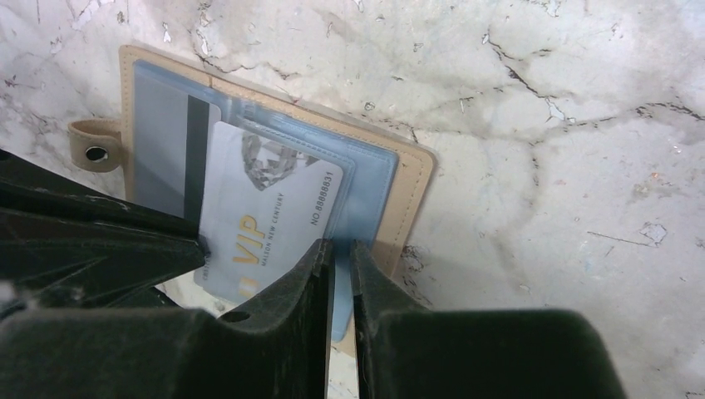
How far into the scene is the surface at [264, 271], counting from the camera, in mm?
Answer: About 174mm from the camera.
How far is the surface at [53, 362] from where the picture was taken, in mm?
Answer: It's roughly 31mm from the lens.
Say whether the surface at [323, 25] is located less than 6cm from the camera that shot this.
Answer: nope
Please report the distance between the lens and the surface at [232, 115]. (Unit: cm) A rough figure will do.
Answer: The depth is 16cm.
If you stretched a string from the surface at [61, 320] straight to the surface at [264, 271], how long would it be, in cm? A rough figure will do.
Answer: Straight line: 14cm.
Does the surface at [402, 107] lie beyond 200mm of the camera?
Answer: nope
